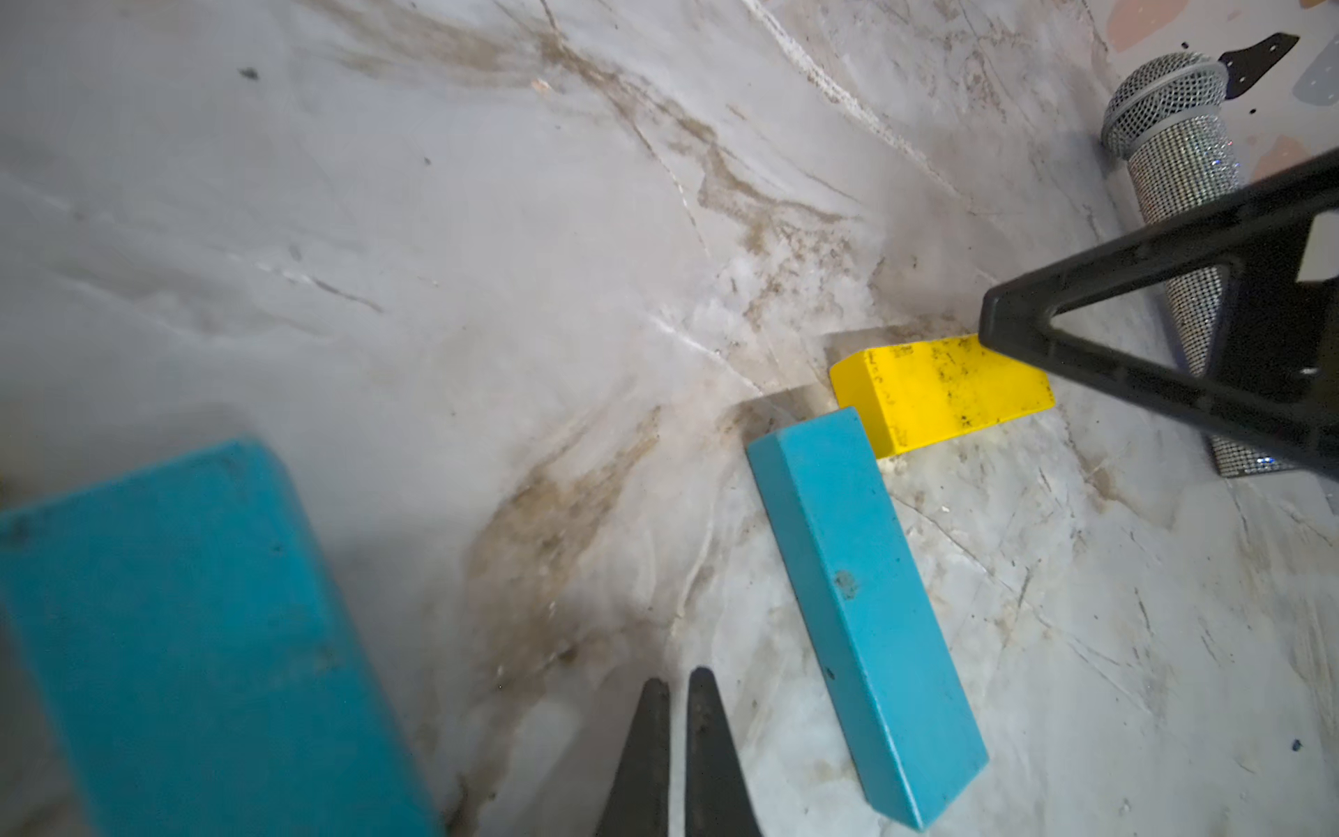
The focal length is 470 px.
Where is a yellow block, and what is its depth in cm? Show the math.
Pixel: (932, 390)
Opposite edges: (928, 341), (956, 436)
Span in the image = √((956 − 928)² + (436 − 341)²) = 99 px
Real span ≈ 2.8 cm
Distance = focal length × real span ÷ span in the image = 470 × 2.8 ÷ 99 = 13.3 cm
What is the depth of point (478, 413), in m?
0.098
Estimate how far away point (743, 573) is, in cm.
11.4
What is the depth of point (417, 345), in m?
0.096
